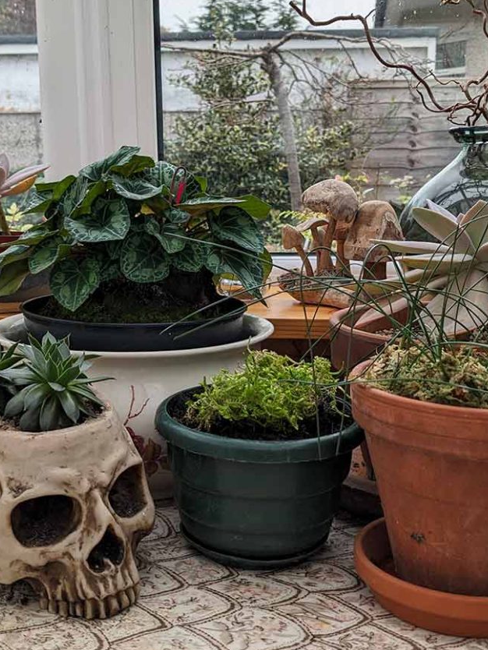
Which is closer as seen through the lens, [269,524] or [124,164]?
[269,524]

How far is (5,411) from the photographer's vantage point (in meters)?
0.83

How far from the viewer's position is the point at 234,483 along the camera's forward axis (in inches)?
34.0

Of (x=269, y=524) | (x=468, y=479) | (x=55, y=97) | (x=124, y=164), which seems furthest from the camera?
(x=55, y=97)

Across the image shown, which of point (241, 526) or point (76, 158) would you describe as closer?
point (241, 526)

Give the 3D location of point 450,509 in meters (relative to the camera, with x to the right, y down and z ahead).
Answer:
(0.20, 0.17, 0.76)

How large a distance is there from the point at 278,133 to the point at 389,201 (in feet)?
0.84

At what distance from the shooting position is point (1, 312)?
4.22 feet

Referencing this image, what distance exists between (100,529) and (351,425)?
300 millimetres

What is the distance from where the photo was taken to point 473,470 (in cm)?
73

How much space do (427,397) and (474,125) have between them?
59 cm

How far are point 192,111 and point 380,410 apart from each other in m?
0.96

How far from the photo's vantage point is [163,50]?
1.52m

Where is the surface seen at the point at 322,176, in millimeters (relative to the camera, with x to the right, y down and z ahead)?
(155, -293, 1549)

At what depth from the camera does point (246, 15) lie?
1.50 metres

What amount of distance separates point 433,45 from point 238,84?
1.25ft

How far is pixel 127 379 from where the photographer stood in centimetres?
102

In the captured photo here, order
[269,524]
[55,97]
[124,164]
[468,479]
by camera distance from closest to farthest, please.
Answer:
[468,479], [269,524], [124,164], [55,97]

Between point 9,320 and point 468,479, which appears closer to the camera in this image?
point 468,479

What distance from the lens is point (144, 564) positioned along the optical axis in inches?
36.8

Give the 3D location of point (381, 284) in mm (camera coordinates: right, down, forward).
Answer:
(155, -46, 888)

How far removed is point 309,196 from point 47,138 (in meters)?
0.58

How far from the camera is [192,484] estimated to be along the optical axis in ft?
2.95
